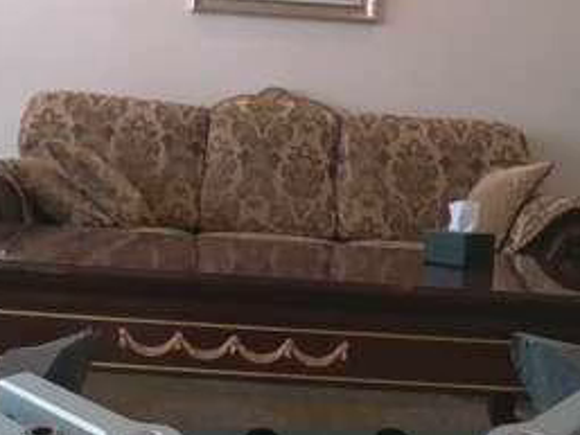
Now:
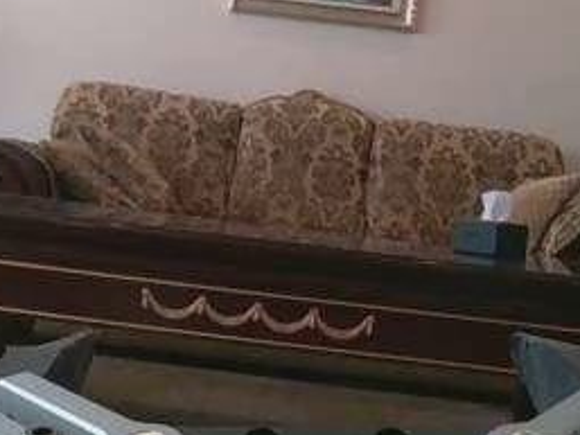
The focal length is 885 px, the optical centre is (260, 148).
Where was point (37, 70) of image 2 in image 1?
[0, 81]
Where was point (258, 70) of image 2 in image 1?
[223, 70]
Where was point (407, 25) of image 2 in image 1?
[368, 18]
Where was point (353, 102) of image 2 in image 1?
[318, 98]
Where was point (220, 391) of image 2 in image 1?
[201, 402]
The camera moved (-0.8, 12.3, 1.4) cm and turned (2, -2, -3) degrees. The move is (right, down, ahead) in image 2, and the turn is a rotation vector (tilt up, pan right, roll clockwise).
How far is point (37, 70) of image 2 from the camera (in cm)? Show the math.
Match in image 1: (0, 81)
Lens distortion: small
With the camera's turn undone = (0, 81) rotated by (-2, 2, 3) degrees = (37, 100)
Disparity in y = 100 - 70 = 30 px
Pixels from centre = 100 - 148 = -48 px
Depth = (focal length * move down - pixels from centre * move ahead) / disparity = (885 * 12.3 - (-48) * 1.4) / 30 = (10885.5 - (-67.2)) / 30 = 10952.7 / 30 = 365.1 cm
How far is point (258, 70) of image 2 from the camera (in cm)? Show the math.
Match in image 1: (223, 70)
Lens distortion: small
With the camera's turn undone = (223, 70) rotated by (-2, 2, 3) degrees = (257, 100)
Disparity in y = 100 - 70 = 30 px
Pixels from centre = 100 - 148 = -48 px
Depth = (focal length * move down - pixels from centre * move ahead) / disparity = (885 * 12.3 - (-48) * 1.4) / 30 = (10885.5 - (-67.2)) / 30 = 10952.7 / 30 = 365.1 cm
